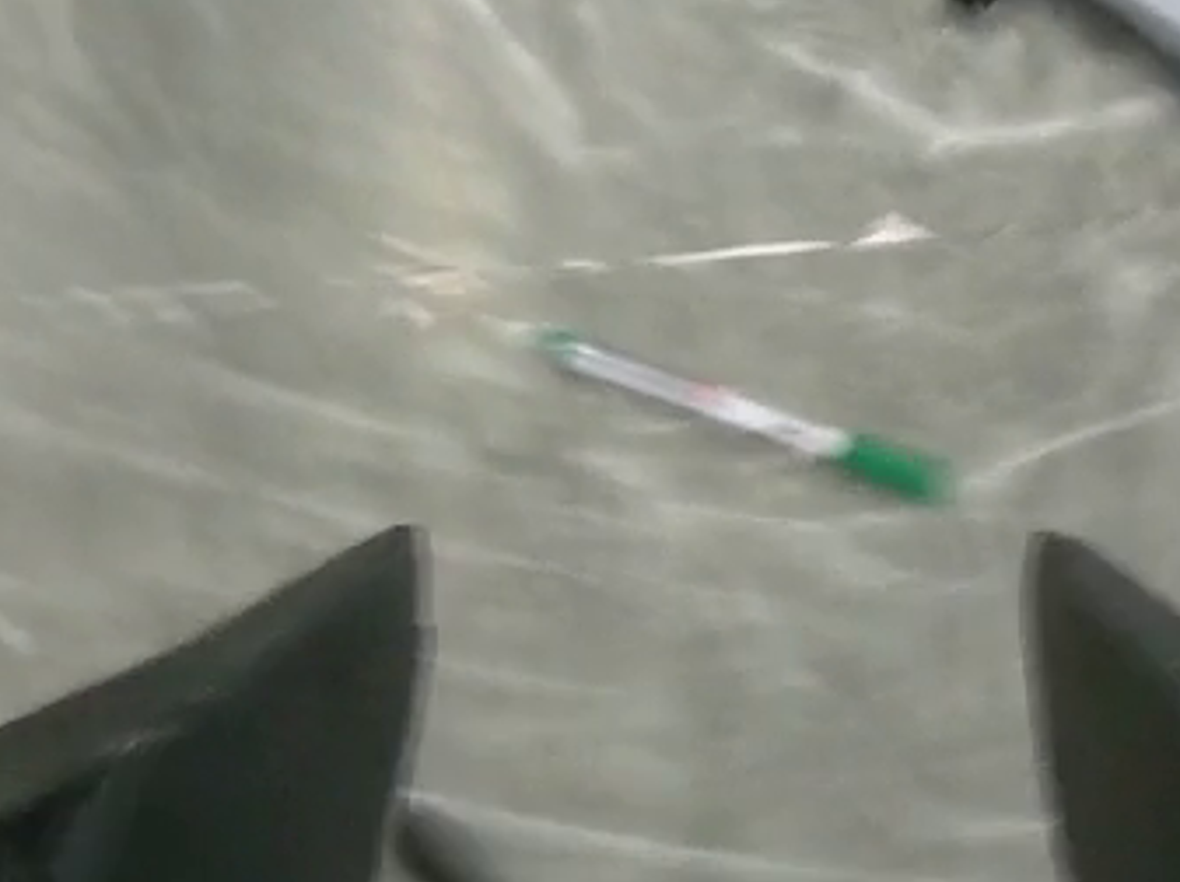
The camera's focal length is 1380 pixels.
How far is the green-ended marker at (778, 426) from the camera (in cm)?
45.8
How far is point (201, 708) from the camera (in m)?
0.096
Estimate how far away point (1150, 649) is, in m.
0.111
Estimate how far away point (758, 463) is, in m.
0.444
